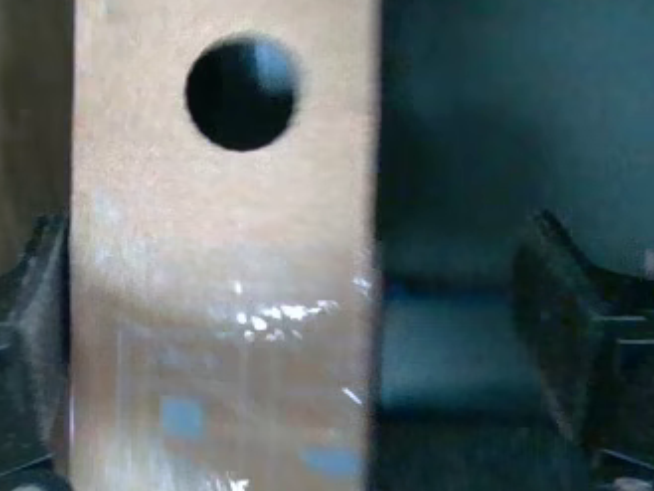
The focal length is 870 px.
Work out how far the spot at pixel (183, 148) is from the camera's viewpoint. Answer in centimeters. No need to be exact.
Answer:
Looks like 14 centimetres.
Under 20 centimetres from the camera, the box located at (231, 327)?
Answer:
yes
Judging from the image, how far is the spot at pixel (183, 148) from the box located at (231, 327)? Answer in centimeters. No need to be exact.
Answer:
They're about 3 centimetres apart.
Estimate how far from the lens the spot at pixel (253, 259) is. Answer in centimeters. No need to be exact.
Answer:
The camera is 14 centimetres from the spot at pixel (253, 259).
Need depth of the spot at pixel (307, 4) from the camera. Answer in centimeters. No need to be exact.
Answer:
Looks like 14 centimetres.
Camera-to-spot at pixel (285, 416) range? Answer in centimeters. No need to be exact.
Answer:
Estimated at 14 centimetres.
Range to the spot at pixel (346, 317)? Answer in centimeters. No need to be exact.
Answer:
Its depth is about 14 centimetres.
Distance between the spot at pixel (307, 4) and the spot at pixel (233, 291) please
Answer in centimeters. No need to be exact.
Answer:
Looks like 5 centimetres.
